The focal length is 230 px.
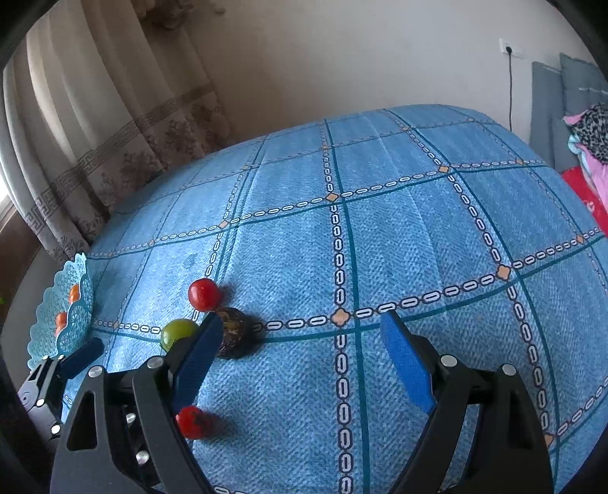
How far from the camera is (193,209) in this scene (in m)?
0.306

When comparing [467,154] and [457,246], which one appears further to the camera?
[467,154]

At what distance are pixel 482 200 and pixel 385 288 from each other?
134 mm

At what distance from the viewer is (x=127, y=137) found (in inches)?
17.89

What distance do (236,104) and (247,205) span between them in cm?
93.7

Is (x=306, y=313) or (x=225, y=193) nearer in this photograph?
(x=306, y=313)

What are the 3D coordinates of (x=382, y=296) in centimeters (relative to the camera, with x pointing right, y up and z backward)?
(5.5, -3.2, -15.3)

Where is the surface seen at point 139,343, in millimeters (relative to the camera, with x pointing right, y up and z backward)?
(-162, -92, -179)

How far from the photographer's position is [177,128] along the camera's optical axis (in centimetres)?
63.1

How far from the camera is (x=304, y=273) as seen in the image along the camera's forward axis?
186 mm

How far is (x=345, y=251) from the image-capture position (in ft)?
0.615

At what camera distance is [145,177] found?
54.6 cm

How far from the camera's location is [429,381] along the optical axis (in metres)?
0.063

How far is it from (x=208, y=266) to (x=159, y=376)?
171 mm

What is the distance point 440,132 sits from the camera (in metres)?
0.260

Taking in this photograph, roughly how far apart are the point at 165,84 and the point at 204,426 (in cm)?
86.4

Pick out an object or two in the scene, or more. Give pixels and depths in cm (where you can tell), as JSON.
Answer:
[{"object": "cloth", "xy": [380, 171], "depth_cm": 24.2}, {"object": "green tomato", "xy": [178, 333]}, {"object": "light-blue lattice basket", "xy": [78, 319]}, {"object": "dark brown fruit", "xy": [235, 334], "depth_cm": 14.6}, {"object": "red tomato", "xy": [204, 295], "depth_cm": 17.6}]

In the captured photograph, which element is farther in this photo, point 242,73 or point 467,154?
point 242,73
